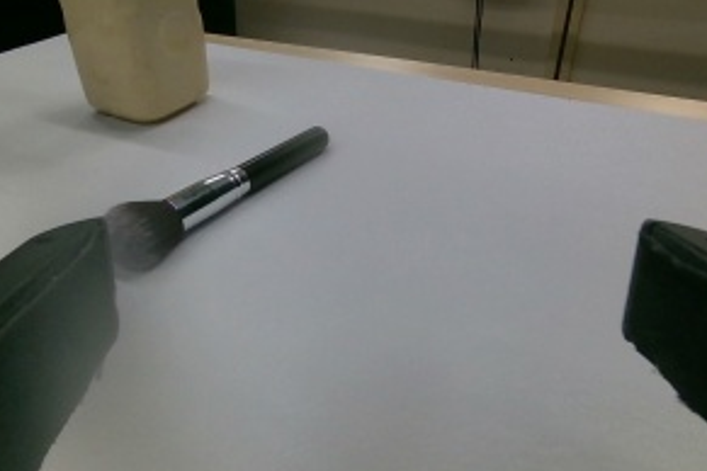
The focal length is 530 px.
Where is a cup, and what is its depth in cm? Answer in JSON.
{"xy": [129, 1], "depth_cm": 35.6}
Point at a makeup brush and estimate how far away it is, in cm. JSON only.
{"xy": [146, 224], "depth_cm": 25.4}
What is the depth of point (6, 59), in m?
0.57
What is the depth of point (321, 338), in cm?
21.7
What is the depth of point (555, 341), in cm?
21.0
